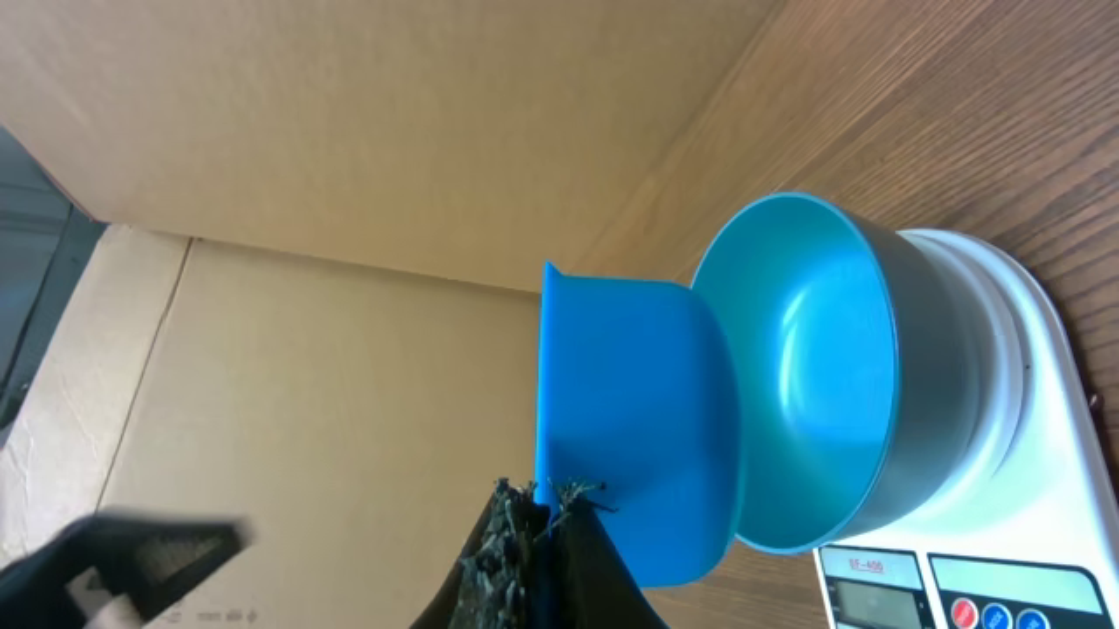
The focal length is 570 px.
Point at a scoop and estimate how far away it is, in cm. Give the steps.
Pixel: (630, 437)
Opposite edges: (537, 423), (735, 430)
Size in the image = sqrt((735 - 537)^2 + (430 - 423)^2) = 198 px
True size ≈ 3.7 cm
Distance from the camera = focal length * true size / size in the image = 570 * 3.7 / 198 = 10.7 cm
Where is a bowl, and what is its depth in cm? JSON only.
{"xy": [822, 385], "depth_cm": 31.4}
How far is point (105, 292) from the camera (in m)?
0.821
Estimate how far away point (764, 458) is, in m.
0.326
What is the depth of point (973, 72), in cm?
28.7
